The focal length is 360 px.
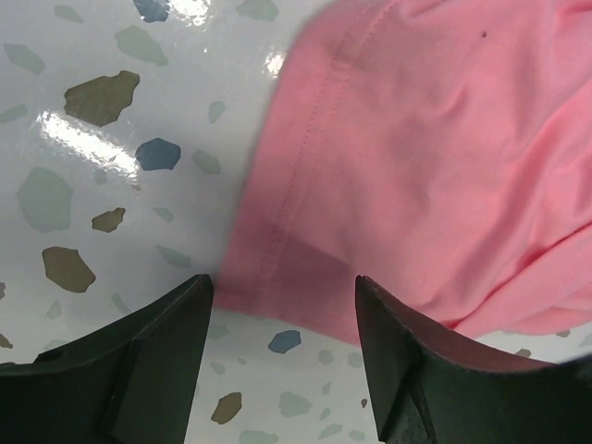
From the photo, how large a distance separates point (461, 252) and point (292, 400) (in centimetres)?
11.2

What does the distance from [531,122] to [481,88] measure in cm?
2.8

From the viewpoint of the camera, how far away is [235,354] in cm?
16.7

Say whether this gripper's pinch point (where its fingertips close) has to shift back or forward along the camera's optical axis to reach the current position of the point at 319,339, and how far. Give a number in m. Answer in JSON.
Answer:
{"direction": "forward", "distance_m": 0.026}

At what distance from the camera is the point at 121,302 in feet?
0.48

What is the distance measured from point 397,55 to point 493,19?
40 mm

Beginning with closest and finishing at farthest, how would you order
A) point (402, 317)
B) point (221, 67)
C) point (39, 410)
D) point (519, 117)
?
point (39, 410), point (402, 317), point (221, 67), point (519, 117)

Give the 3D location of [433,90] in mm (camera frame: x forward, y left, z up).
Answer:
(142, -52, 54)

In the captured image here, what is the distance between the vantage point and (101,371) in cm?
6.5

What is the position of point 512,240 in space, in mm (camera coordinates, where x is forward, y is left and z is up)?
(168, -99, -7)

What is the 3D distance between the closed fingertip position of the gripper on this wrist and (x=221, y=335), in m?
0.04

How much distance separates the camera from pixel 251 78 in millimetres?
131

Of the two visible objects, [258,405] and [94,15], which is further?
[258,405]

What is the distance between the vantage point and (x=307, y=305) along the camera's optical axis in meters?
0.17

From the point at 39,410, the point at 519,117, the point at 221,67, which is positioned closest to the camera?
the point at 39,410

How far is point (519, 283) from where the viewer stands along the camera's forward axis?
17.8cm

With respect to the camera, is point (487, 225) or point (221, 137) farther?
point (487, 225)

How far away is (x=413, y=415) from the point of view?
7.7 centimetres

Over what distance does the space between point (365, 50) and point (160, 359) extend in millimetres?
125

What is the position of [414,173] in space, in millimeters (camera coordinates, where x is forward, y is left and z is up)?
(152, -48, 22)

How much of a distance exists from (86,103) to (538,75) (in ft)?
0.57

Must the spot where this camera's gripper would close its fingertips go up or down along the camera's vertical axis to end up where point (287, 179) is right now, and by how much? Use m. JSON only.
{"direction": "up", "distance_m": 0.042}

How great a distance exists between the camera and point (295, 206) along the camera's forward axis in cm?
14.9

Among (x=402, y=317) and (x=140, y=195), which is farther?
(x=140, y=195)

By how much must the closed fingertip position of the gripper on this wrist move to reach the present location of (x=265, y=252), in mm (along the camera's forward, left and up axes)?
(4, 7, 13)

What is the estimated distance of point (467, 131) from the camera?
14.9 centimetres

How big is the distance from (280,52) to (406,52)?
4.8cm
